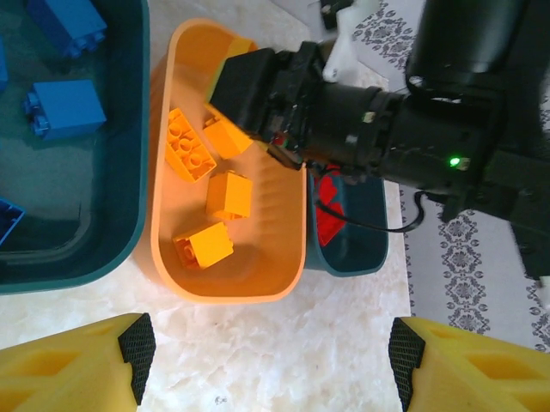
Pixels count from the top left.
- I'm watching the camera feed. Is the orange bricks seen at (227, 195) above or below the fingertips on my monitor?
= above
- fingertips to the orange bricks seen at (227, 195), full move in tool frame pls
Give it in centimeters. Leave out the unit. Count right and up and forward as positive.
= [-4.2, -5.8, 22.6]
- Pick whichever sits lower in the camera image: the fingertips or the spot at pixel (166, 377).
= the spot at pixel (166, 377)
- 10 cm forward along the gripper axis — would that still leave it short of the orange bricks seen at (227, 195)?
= yes
